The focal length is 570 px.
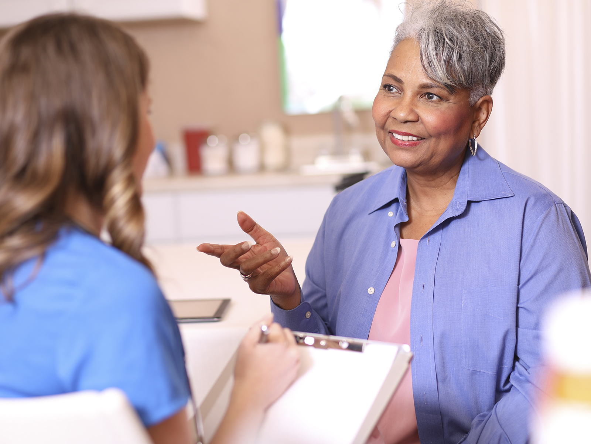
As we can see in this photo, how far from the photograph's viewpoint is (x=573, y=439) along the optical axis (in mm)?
722

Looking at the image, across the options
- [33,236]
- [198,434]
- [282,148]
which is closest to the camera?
[33,236]

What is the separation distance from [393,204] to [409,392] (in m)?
0.42

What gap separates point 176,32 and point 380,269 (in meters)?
2.81

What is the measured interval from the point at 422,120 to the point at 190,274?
2.71ft

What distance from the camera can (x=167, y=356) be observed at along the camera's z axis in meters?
0.60

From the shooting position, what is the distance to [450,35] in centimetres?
118

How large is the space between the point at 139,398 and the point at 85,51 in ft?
1.28

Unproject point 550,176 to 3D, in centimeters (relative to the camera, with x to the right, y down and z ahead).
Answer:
(104, -18, 231)

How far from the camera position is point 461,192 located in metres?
1.21

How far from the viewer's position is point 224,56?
3.56 metres

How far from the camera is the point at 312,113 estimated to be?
356 centimetres

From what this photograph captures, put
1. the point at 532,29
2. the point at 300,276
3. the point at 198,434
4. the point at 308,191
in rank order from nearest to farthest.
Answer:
the point at 198,434 < the point at 300,276 < the point at 532,29 < the point at 308,191

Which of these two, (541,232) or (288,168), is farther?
(288,168)

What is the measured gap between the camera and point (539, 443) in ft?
3.37

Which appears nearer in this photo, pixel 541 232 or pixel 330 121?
pixel 541 232

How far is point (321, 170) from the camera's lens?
3.31 metres

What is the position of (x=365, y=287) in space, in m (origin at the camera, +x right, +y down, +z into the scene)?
(0.16, 0.15, 1.27)

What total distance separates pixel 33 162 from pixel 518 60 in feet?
6.67

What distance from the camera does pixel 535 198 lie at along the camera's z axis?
115cm

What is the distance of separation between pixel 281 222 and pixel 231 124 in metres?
0.97

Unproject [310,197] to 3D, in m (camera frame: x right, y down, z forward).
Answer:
(0.08, -0.13, 2.94)

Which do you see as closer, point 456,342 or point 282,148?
point 456,342
